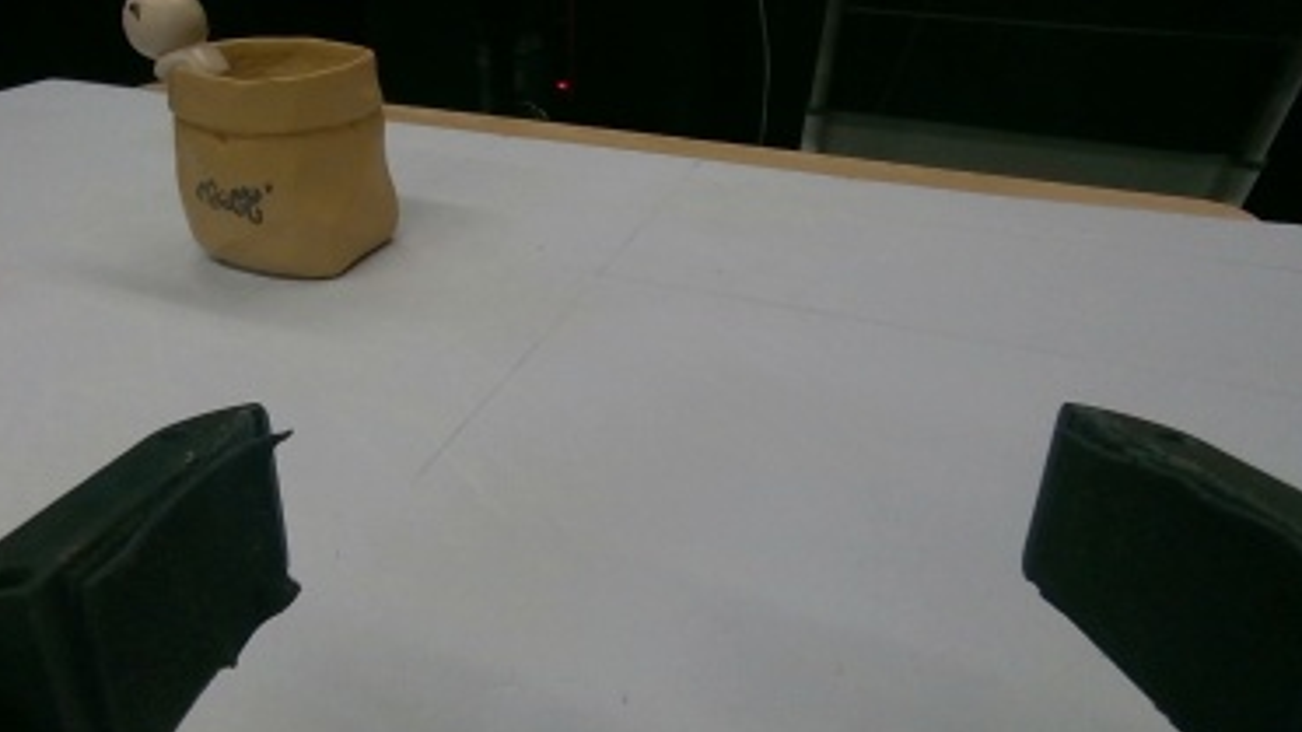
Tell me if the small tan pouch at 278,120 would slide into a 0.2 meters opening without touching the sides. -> yes
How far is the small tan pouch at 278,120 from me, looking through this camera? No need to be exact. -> Depth: 27 centimeters.
